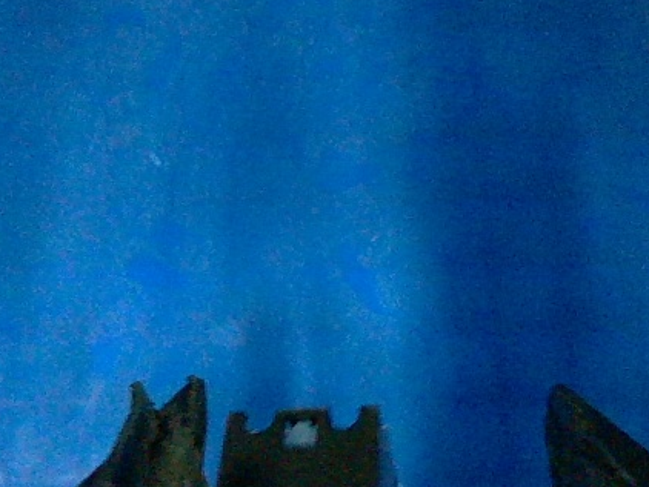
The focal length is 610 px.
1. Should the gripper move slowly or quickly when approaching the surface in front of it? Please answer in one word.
Slowly
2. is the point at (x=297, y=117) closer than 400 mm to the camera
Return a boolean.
True
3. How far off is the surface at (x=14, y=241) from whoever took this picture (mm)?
About 237 mm from the camera.
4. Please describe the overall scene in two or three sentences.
A plain blue surface fills most of the view, with a darker vertical band towards the right. Dark shapes, which appear to be parts of the gripper, protrude along the bottom edge. The image is grainy and somewhat blurred, and no separate object can be clearly identified on the surface.
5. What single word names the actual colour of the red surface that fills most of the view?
Blue
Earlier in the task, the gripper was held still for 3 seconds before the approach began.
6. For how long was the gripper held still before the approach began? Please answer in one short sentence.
The gripper was held still for 3 seconds.
